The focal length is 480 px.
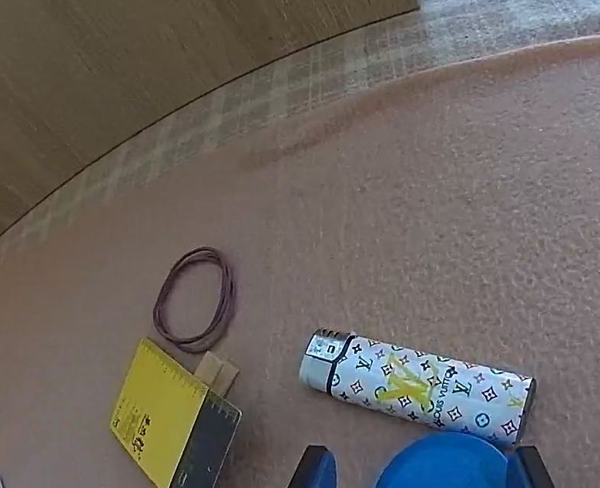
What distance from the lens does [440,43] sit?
23.4cm

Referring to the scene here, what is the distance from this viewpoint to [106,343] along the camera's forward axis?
254mm

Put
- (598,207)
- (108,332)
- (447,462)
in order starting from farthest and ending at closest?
(108,332) > (598,207) > (447,462)

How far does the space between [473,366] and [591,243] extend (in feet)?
0.206

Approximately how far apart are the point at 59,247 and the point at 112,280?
10.1 centimetres

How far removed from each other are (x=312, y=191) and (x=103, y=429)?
163 mm

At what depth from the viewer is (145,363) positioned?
0.724 feet

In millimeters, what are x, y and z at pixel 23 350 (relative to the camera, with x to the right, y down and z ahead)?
(-216, 66, 313)

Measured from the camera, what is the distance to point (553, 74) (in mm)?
187

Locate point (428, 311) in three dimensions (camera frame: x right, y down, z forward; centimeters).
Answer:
(4.6, 2.4, 16.4)

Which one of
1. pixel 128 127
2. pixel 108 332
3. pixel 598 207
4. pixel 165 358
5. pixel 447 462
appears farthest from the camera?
pixel 128 127

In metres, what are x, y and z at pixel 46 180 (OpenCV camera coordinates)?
(-0.233, -0.066, 0.389)

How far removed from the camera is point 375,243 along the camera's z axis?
189 mm

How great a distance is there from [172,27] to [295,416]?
0.249m

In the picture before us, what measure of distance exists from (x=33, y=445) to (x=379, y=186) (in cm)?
26.8

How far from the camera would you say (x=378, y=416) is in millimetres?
155

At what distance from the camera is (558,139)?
0.169m

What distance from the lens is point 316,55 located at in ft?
0.920

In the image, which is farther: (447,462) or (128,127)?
(128,127)

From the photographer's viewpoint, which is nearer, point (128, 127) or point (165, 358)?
point (165, 358)

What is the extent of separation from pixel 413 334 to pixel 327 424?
46 mm

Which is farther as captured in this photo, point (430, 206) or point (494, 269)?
point (430, 206)

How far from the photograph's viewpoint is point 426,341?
0.521 feet
